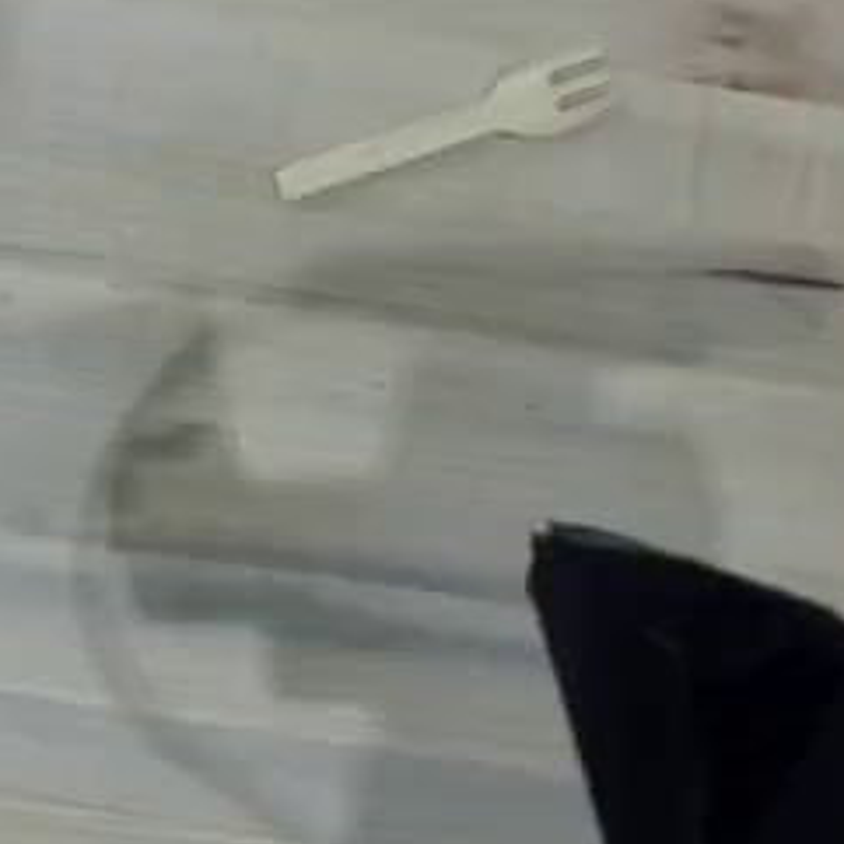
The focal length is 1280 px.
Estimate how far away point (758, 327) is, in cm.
42.3
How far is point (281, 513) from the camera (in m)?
0.432
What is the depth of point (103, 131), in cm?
41.9
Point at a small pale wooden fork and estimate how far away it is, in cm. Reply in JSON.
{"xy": [548, 96], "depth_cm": 41.2}
